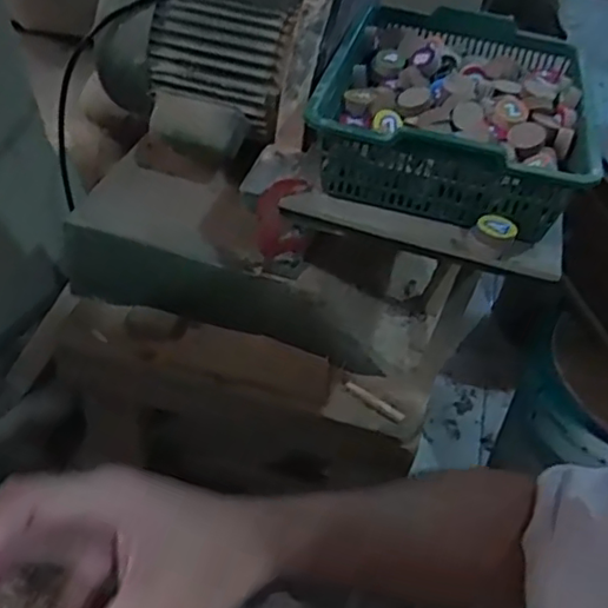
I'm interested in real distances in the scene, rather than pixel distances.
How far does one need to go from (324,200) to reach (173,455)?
0.505 metres

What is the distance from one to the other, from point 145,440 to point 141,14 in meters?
0.531

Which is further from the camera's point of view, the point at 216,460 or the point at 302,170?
the point at 216,460

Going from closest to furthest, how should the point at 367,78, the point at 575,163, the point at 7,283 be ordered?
the point at 575,163 → the point at 367,78 → the point at 7,283

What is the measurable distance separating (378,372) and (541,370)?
0.204m

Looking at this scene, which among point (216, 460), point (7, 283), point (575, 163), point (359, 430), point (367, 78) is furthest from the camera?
point (7, 283)

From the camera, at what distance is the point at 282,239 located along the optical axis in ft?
2.114

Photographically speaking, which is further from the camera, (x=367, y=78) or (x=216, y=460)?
(x=216, y=460)

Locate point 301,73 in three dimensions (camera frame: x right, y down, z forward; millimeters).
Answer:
(-3, -211, 651)

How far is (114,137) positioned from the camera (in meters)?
1.661

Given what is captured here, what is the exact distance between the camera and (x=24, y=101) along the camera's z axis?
124.2cm

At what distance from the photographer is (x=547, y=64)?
2.442 feet

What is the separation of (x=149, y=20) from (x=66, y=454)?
64.5cm

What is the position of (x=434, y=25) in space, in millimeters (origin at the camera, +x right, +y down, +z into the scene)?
(138, -295, 752)

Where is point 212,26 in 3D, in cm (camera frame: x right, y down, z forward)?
(-9.5, -28.8, 73.5)

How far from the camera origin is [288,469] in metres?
0.970

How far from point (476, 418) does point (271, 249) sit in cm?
75.7

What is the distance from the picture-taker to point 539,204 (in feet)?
1.841

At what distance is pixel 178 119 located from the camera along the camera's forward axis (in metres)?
0.771

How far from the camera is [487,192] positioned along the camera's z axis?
0.570 meters

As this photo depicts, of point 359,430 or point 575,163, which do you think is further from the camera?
point 359,430

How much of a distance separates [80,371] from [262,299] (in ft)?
0.825

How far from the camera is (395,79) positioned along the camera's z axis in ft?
2.210
